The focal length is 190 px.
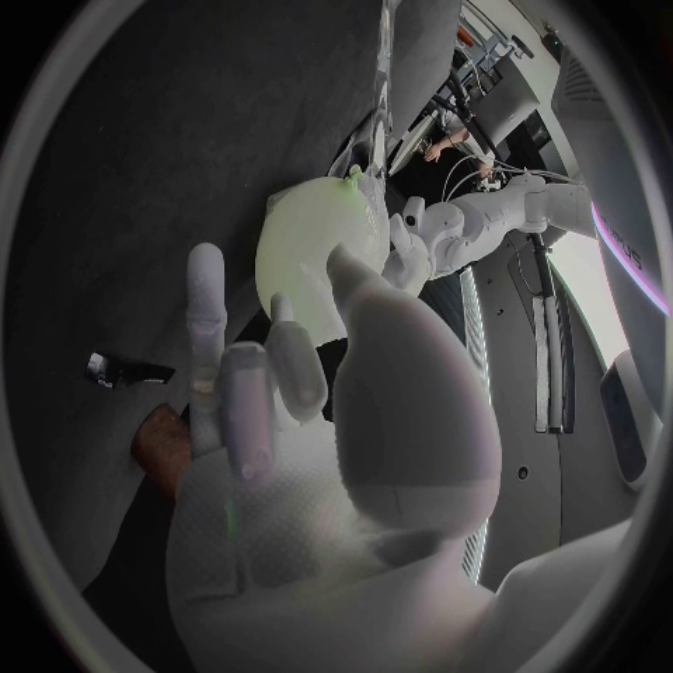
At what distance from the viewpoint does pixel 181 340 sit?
6.69 inches

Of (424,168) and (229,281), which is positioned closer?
(229,281)

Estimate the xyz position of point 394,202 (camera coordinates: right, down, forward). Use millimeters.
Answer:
(670, -1128, 1740)

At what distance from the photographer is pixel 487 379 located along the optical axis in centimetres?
133.3

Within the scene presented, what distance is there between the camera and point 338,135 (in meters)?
0.20

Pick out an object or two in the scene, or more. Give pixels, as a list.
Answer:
- balloon [306, 251]

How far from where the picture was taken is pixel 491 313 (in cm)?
157.7

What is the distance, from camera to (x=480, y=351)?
1.52 m

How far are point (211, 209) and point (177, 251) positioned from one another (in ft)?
0.12

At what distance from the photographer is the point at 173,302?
128 mm

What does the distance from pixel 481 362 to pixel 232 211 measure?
2.02 metres

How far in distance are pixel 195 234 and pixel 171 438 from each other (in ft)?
0.66

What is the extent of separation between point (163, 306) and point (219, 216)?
7.5 cm

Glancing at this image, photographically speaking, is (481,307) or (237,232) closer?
(237,232)

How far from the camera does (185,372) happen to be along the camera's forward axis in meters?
0.22

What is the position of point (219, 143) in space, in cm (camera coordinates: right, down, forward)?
(-6.9, -9.5, 8.0)

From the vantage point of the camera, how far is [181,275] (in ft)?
0.40

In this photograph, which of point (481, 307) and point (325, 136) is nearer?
point (325, 136)
